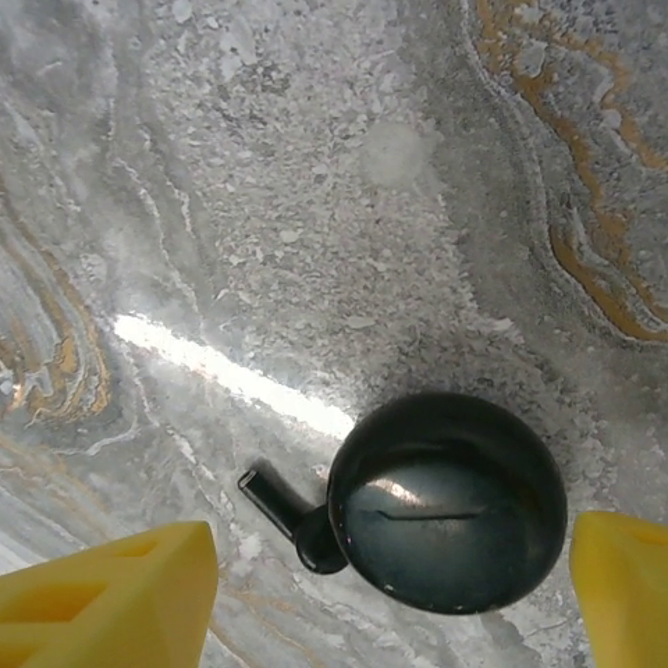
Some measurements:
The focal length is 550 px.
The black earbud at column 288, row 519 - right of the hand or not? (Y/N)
N
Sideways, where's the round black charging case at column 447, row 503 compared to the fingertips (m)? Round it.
right 0.01
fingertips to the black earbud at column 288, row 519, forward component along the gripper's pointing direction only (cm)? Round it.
3
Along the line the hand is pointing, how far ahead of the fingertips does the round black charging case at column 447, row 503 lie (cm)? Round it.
1
